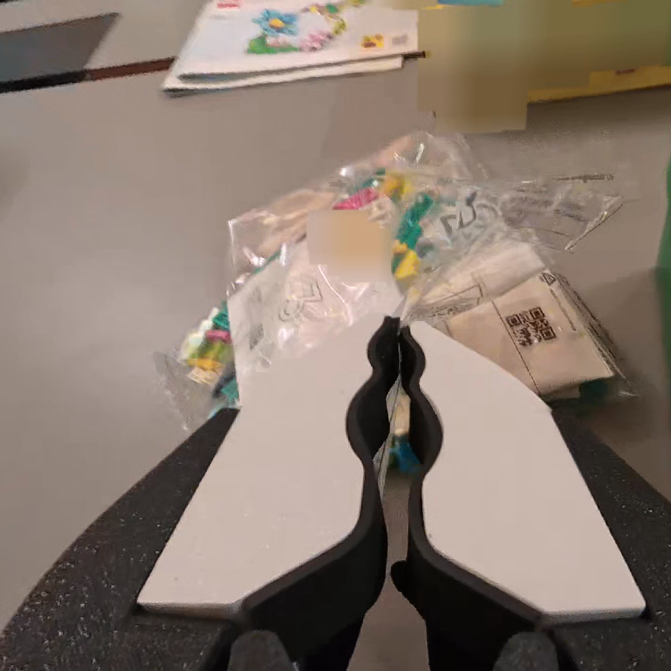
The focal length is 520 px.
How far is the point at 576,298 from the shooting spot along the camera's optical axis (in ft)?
0.75

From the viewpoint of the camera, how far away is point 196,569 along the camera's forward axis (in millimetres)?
68

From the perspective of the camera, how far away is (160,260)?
0.34 meters

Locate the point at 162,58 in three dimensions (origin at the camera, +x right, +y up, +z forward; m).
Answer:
(-0.143, 0.236, 0.489)

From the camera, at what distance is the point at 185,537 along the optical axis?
7.3 centimetres

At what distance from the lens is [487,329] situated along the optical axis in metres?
0.22

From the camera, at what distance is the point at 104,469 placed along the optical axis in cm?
27.1

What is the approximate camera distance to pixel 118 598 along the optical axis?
6.6 cm

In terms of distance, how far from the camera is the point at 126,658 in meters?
0.06

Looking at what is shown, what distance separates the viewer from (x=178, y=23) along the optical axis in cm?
51.7
